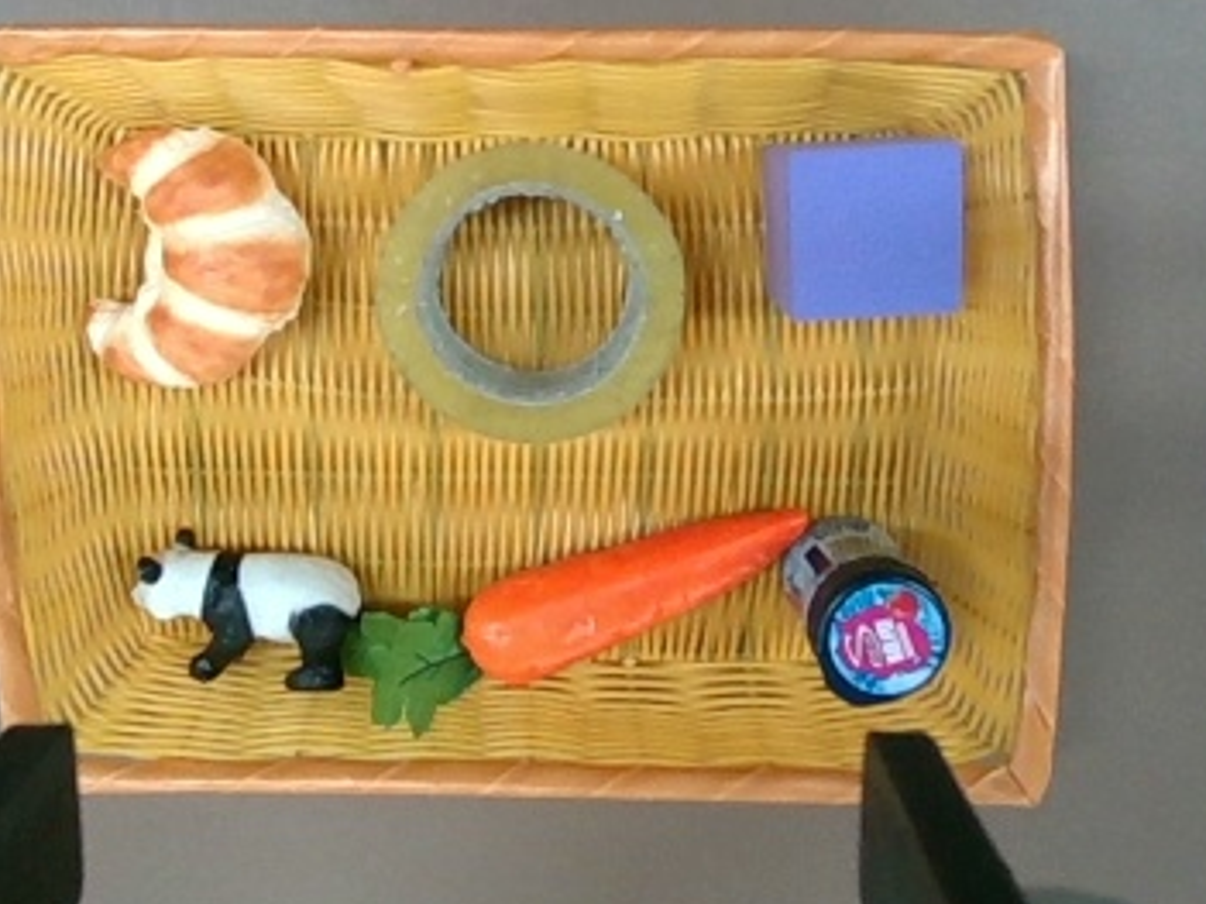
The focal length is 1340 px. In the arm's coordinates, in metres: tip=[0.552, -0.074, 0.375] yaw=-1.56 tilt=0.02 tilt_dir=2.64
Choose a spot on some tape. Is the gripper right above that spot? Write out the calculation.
Tape: at (517, 403)
Where the gripper would land: (535, 373)
Error right in the image ~ -0.007 m
Error up in the image ~ -0.006 m
Image right, in the arm's axes = (cos(yaw), sin(yaw)) = (cos(-1.56), sin(-1.56)) = (0.011, -1.000)
Image up, in the arm's axes = (-sin(yaw), cos(yaw)) = (1.000, 0.011)
Move = error right * image right + error up * image up = -0.007 * (0.011, -1.000) + (-0.006) * (1.000, 0.011) = (-0.006, 0.007) m
Goal = tip + move = (0.552, -0.074) + (-0.006, 0.007) = (0.546, -0.067) m
Length of the move = sqrt((-0.006)**2 + 0.007**2) = 0.009 m
Lined up (within 0.02 m)? 0.009 < 0.02, so yes
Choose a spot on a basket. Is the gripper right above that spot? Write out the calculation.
Basket: at (922, 427)
Where the gripper would land: (535, 373)
Error right in the image ~ 0.153 m
Error up in the image ~ -0.026 m
Image right, in the arm's axes = (cos(yaw), sin(yaw)) = (cos(-1.56), sin(-1.56)) = (0.011, -1.000)
Image up, in the arm's axes = (-sin(yaw), cos(yaw)) = (1.000, 0.011)
Move = error right * image right + error up * image up = 0.153 * (0.011, -1.000) + (-0.026) * (1.000, 0.011) = (-0.024, -0.153) m
Goal = tip + move = (0.552, -0.074) + (-0.024, -0.153) = (0.528, -0.227) m
Length of the move = sqrt((-0.024)**2 + (-0.153)**2) = 0.155 m
Lined up (within 0.02 m)? 0.155 >= 0.02, so no
